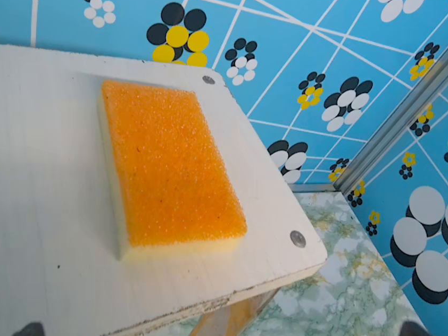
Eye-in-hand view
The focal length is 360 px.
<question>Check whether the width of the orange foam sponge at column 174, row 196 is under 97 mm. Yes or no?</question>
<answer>yes</answer>
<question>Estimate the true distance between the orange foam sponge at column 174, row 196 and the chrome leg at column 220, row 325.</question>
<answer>175 mm</answer>
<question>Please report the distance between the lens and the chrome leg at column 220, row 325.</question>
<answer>315 mm</answer>
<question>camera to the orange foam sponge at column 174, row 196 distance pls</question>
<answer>197 mm</answer>
